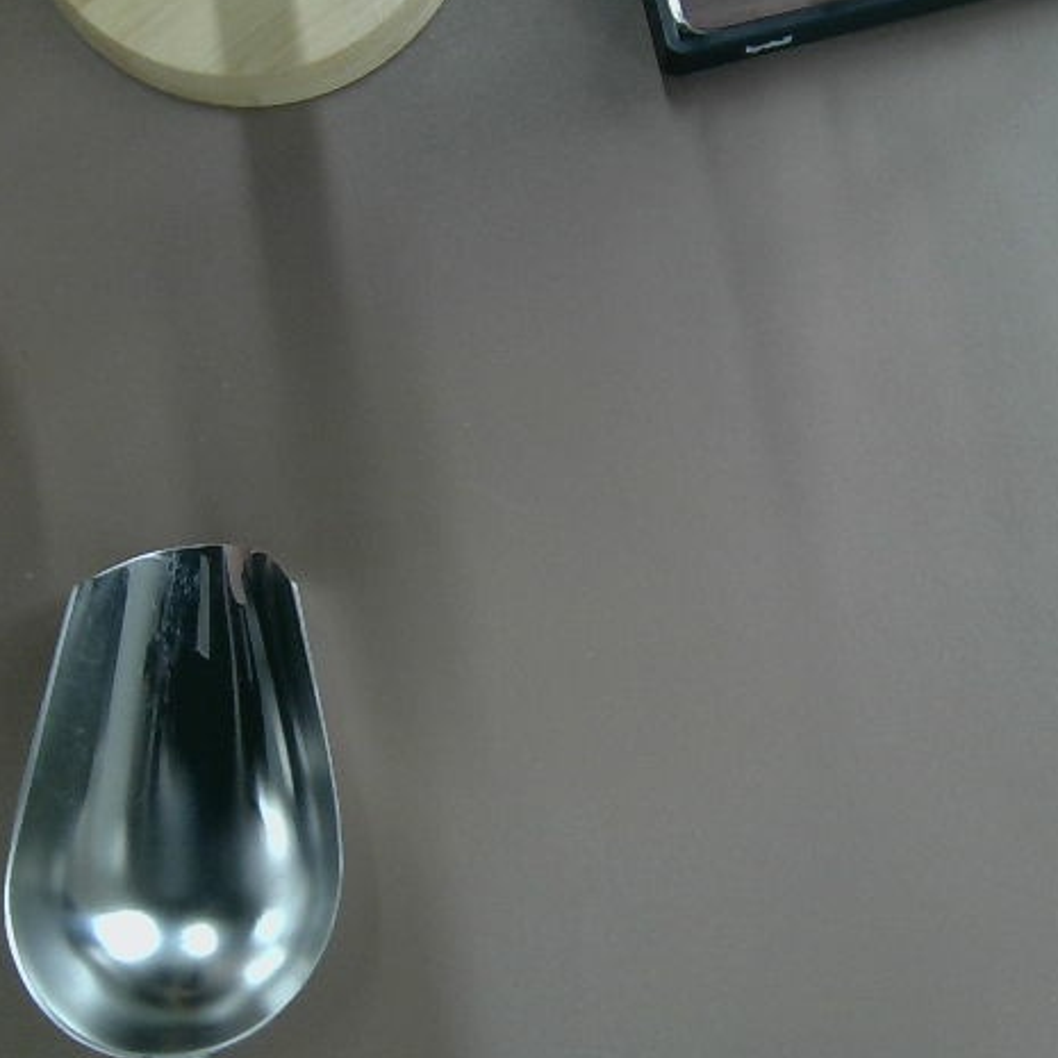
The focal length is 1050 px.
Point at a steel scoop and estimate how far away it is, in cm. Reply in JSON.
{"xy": [171, 886], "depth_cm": 31.2}
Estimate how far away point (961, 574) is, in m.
0.352
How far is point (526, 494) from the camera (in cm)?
35.1
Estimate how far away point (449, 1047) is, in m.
0.346
